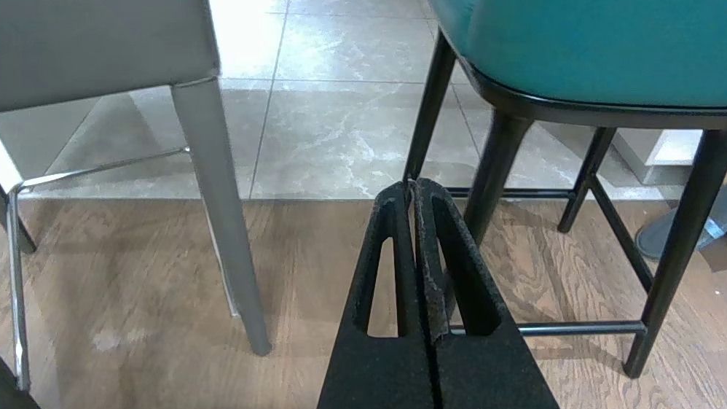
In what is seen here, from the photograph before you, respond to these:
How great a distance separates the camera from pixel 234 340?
2.790ft

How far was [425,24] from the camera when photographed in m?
1.987

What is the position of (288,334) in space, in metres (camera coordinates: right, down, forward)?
(-0.138, 0.239, 0.865)

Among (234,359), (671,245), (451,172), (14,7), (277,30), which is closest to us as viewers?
(14,7)

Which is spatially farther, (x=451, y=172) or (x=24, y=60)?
(x=451, y=172)

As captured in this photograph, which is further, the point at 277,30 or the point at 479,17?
the point at 277,30

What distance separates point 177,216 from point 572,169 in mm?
1012

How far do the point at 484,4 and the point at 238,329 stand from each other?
69.4 centimetres

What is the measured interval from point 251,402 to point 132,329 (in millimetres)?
268

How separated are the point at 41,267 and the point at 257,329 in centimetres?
50.9

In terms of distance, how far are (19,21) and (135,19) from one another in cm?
8.4

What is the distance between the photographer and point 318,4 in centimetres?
209.4

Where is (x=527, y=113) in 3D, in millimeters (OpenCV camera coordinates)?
(163, -90, 464)

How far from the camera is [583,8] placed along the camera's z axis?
0.370 metres

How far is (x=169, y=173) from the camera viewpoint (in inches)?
46.44

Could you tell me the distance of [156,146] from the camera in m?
1.261

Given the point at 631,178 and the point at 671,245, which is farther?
the point at 631,178

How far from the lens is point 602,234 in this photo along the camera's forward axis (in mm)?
1086

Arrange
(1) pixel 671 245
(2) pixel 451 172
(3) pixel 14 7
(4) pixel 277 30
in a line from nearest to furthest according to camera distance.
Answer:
(3) pixel 14 7
(1) pixel 671 245
(2) pixel 451 172
(4) pixel 277 30

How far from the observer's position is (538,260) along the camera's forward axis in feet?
3.334

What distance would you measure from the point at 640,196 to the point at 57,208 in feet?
4.591

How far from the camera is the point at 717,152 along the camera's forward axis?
21.59 inches

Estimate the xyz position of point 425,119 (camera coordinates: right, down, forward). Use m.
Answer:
(0.110, -0.150, 0.834)
